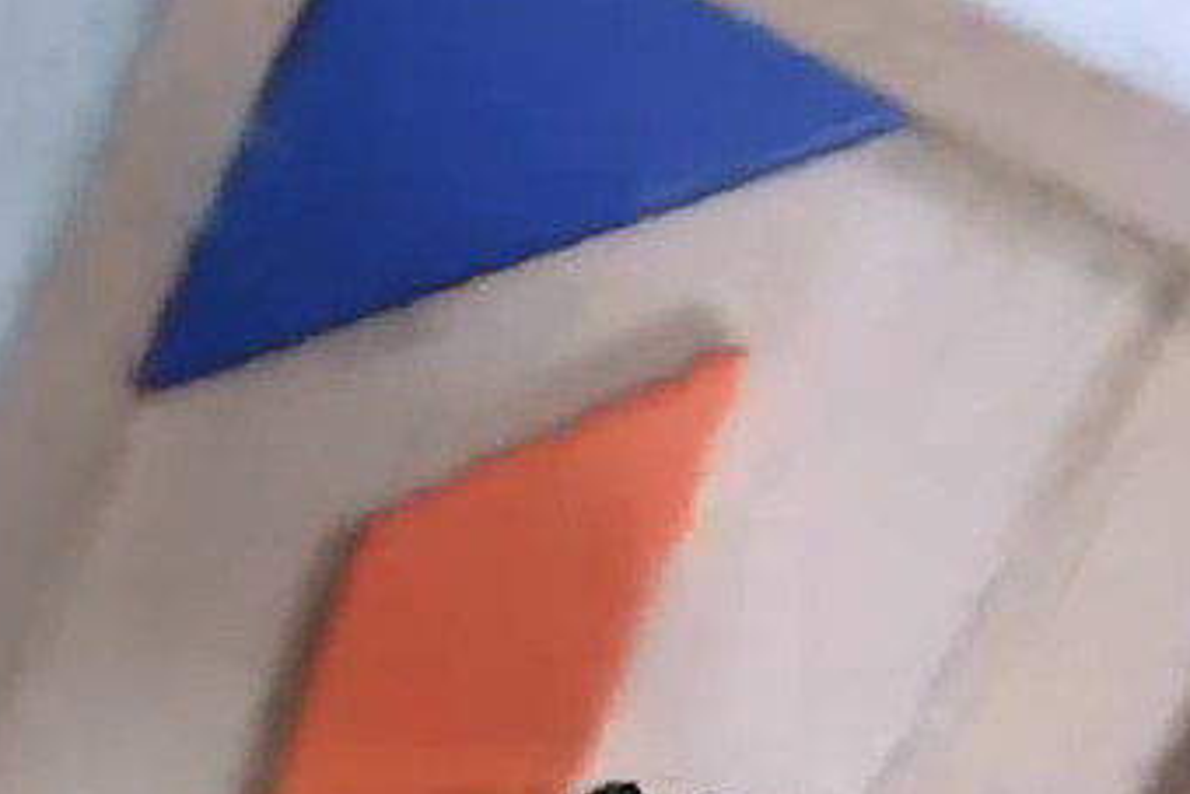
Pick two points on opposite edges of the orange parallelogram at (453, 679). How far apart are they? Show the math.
Actual size: about 2.8 cm
Opposite edges: (319, 623), (599, 742)
Apparent size = sqrt((599 - 319)^2 + (742 - 623)^2) = 304 px
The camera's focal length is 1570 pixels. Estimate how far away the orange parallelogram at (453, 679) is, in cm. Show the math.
Distance from the camera = focal length * actual size / apparent size = 1570 * 2.8 / 304 = 14.5 cm
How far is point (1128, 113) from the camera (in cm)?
13.6
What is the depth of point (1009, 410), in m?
0.14
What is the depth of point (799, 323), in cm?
14.2
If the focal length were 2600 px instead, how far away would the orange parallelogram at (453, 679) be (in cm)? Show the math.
Distance from the camera = focal length * actual size / apparent size = 2600 * 2.8 / 304 = 23.9 cm
